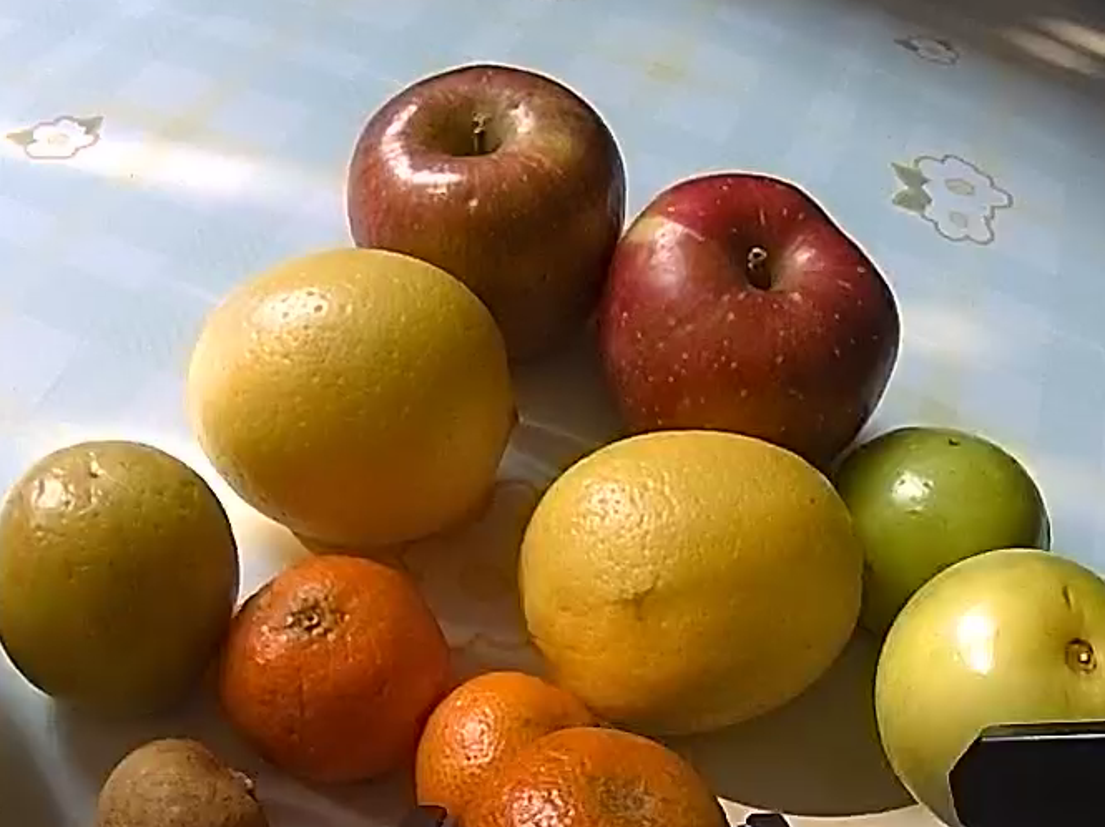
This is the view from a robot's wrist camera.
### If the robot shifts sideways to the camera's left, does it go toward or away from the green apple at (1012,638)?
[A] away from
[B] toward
A

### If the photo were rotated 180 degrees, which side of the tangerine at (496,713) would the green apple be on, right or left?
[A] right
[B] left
B

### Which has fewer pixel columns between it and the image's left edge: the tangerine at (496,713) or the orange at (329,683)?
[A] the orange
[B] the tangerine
A

